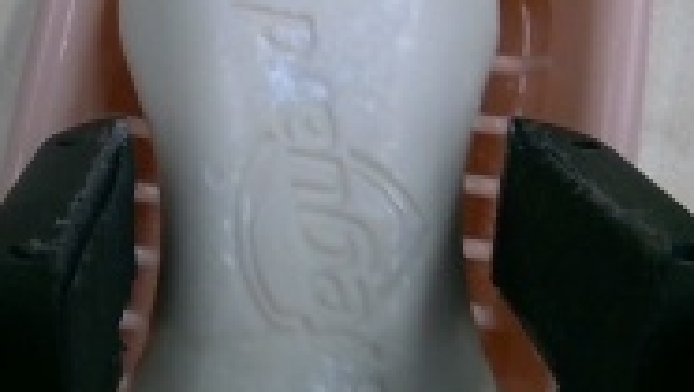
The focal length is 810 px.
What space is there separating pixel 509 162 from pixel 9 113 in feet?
0.29

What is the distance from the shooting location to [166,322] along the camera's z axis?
8.1 centimetres

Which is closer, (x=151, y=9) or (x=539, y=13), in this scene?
(x=151, y=9)

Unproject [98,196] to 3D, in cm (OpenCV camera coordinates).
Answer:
(-2.5, 0.0, 7.8)

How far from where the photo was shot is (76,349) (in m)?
0.07

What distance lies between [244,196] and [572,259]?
32 millimetres

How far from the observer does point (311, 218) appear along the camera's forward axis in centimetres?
7.9

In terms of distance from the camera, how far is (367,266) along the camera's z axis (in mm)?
80

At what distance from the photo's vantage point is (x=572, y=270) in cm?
8.2

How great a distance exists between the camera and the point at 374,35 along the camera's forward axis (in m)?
0.08

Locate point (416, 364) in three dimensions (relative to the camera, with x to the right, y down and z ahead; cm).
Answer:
(0.6, 1.6, 8.0)

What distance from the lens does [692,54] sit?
5.93 inches

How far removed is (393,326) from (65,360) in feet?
0.10

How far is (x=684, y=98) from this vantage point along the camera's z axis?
5.91 inches

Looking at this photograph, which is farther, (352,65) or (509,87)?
(509,87)

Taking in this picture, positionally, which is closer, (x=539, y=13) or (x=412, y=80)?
(x=412, y=80)

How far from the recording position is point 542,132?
0.09 m

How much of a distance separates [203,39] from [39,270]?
28 mm

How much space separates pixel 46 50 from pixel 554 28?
72 millimetres

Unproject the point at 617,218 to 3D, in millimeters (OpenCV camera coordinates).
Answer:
(24, 2, 76)
